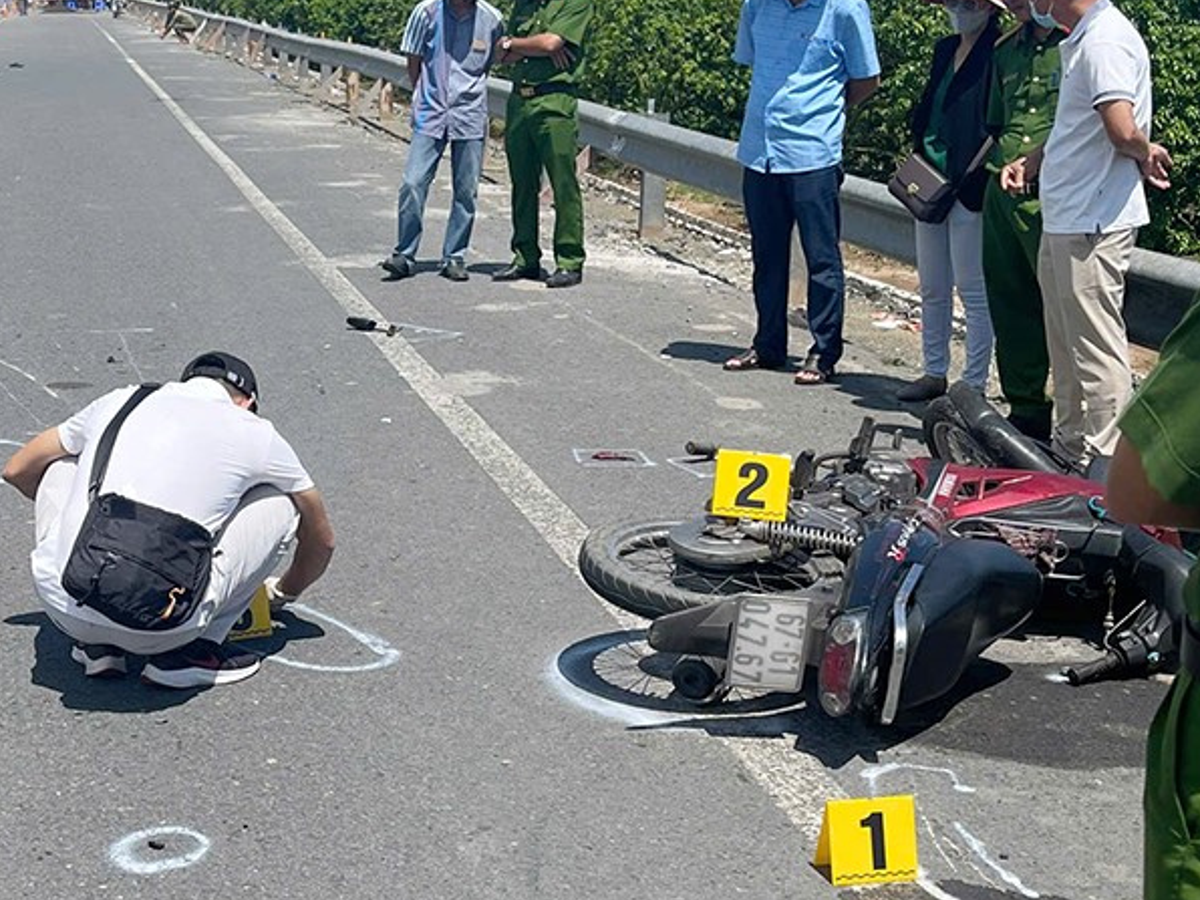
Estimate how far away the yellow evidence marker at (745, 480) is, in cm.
498.8
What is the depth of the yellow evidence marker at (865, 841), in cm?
356.6
